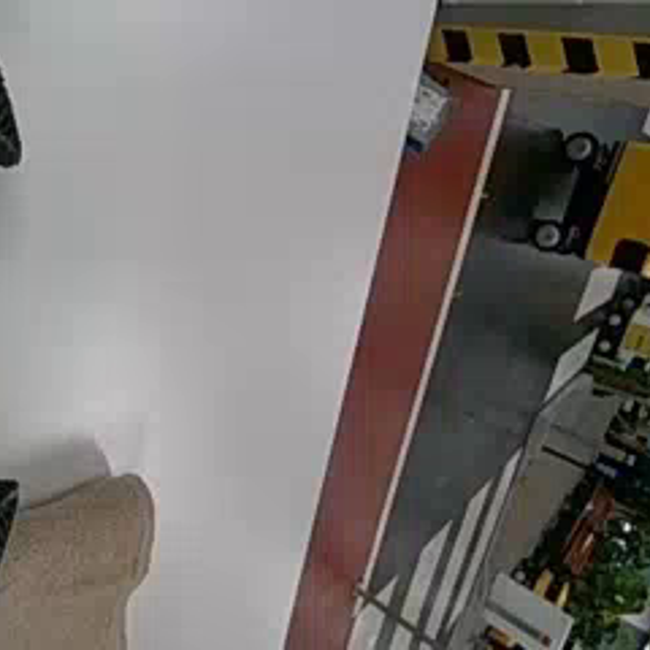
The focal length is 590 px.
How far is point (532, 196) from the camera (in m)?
3.512
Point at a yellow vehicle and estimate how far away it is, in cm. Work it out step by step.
Pixel: (637, 180)
Opposite edges: (601, 264), (635, 142)
Size in pixels = sqrt((635 - 601)**2 + (264 - 142)**2) = 127 px
Actual size ~ 71.6 cm
Distance = focal length * actual size / size in pixels = 590 * 71.6 / 127 = 332.6 cm
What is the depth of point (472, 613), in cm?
681.6
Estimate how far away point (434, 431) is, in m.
3.599
